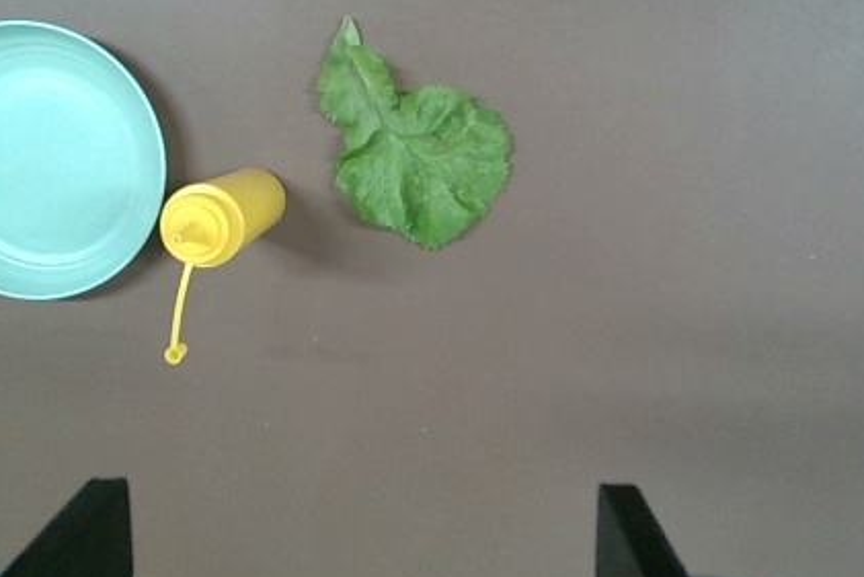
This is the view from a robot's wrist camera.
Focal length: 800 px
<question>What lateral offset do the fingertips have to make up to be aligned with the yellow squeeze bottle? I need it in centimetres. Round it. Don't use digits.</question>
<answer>Ten centimetres to the left</answer>
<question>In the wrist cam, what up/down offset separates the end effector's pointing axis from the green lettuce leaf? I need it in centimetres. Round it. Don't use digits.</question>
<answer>Five centimetres up</answer>
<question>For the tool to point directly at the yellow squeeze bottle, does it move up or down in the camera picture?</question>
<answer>Up</answer>
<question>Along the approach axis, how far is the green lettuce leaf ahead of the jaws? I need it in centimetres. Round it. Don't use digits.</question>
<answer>Forty-one centimetres</answer>
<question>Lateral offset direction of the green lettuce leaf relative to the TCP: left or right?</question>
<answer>Right</answer>
